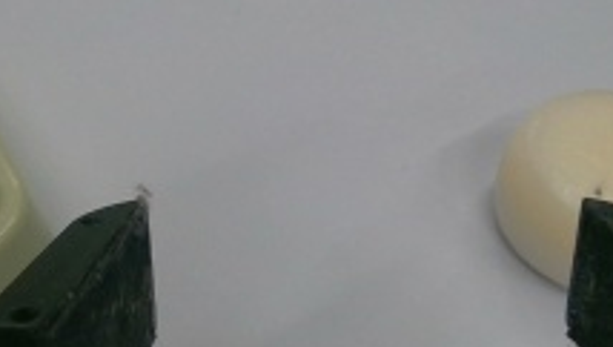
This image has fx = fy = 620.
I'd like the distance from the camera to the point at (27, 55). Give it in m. 0.257 metres
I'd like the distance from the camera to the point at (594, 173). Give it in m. 0.184 metres
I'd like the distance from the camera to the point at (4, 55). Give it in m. 0.256 metres
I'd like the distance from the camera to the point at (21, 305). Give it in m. 0.068 metres
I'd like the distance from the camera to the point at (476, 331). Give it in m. 0.186 metres
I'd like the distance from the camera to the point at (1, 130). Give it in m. 0.229 metres
